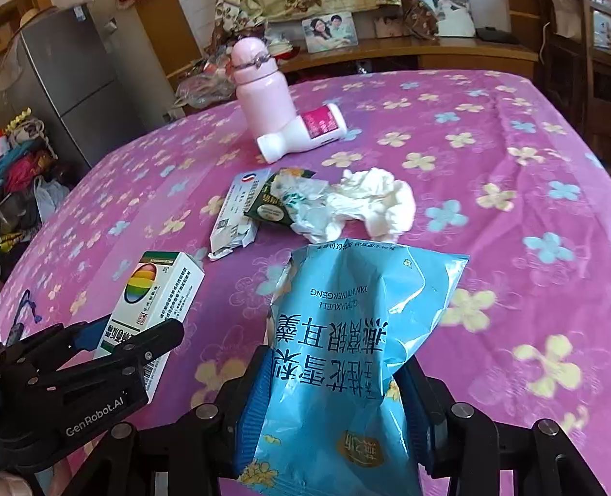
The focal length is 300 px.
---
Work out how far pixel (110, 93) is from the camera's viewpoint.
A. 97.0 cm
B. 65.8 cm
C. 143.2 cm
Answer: C
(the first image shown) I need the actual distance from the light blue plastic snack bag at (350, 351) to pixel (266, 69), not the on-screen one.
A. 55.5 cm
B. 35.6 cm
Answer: B
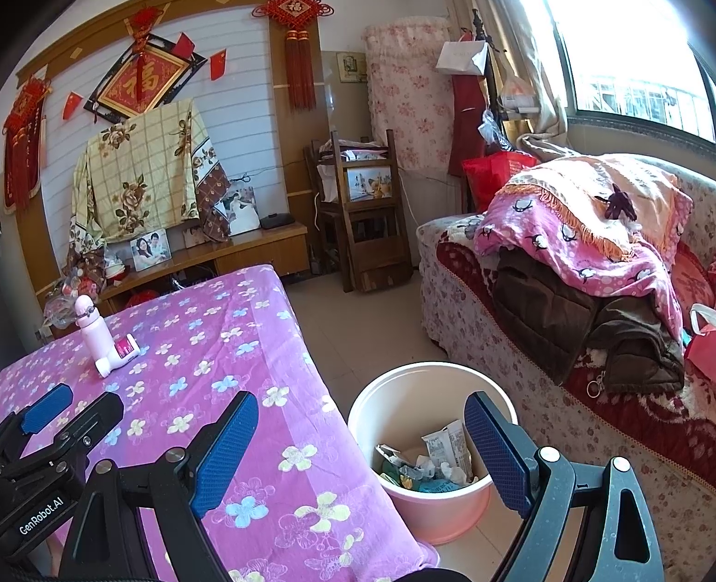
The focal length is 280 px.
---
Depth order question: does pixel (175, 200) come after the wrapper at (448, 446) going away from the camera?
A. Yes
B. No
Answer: A
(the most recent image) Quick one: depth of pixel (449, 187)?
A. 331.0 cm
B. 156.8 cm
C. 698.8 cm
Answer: B
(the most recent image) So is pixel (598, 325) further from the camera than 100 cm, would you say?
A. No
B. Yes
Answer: A
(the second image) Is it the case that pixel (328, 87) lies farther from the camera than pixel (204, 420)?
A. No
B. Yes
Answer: B
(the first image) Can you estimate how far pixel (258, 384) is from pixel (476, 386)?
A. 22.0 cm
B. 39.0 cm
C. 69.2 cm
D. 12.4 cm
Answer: D
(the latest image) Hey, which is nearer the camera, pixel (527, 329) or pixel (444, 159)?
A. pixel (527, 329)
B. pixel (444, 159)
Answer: A
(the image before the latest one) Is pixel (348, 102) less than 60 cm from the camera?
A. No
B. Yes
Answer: B
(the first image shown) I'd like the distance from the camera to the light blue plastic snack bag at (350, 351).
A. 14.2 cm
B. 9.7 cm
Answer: B
